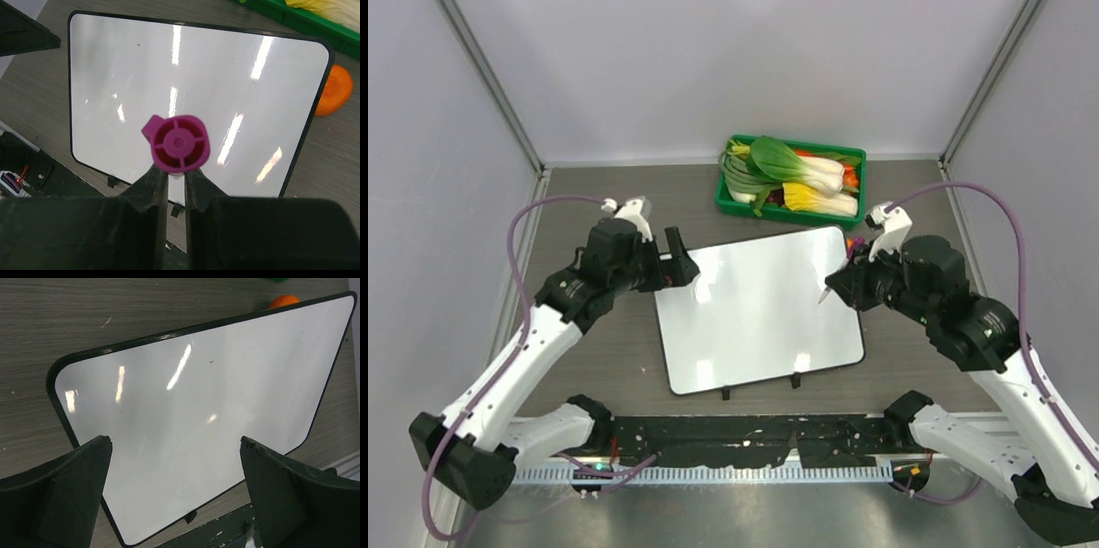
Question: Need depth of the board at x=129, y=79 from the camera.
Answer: 36.0 centimeters or so.

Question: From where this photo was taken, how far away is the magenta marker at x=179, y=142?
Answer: About 7.4 centimeters from the camera.

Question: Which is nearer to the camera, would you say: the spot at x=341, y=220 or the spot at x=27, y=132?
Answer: Going with the spot at x=341, y=220.

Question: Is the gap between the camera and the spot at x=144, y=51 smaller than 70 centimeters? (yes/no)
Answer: Yes.

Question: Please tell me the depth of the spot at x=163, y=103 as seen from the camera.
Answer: Its depth is about 34.7 centimeters.

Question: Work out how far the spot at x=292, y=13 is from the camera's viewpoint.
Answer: 39.0 centimeters.

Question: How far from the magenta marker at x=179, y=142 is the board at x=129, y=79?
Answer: Somewhere around 31.2 centimeters.

